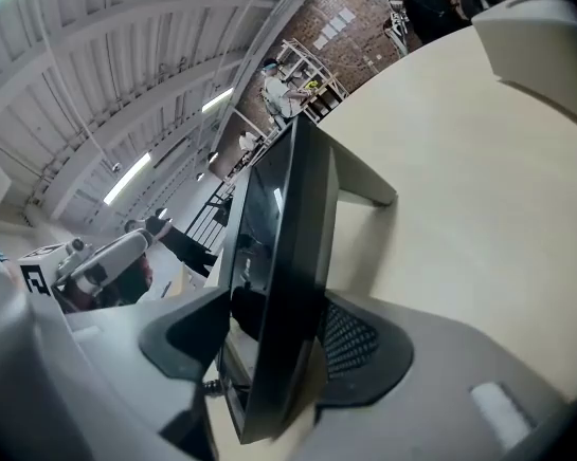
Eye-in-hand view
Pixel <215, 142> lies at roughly 507 cm from the camera.
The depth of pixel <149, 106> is 148 cm.
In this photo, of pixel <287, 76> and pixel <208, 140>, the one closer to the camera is pixel <287, 76>.
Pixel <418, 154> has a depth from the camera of 13 cm.
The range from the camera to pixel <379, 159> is 18 cm.
